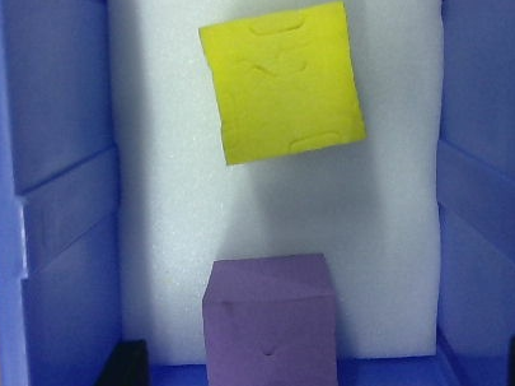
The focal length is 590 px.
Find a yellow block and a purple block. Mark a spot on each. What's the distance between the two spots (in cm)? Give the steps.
Yellow block: at (281, 83), depth ~ 24.3 cm
Purple block: at (270, 357), depth ~ 25.8 cm
Difference in the image plane ~ 11.9 cm
Depth difference = 25.8 - 24.3 = 1.5 cm
Total distance = sqrt(difference in the image plane**2 + depth difference**2) = sqrt(11.9**2 + 1.5**2) = 12.0 cm
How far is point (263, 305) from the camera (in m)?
0.256
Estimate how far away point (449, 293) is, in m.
0.297
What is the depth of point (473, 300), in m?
0.263
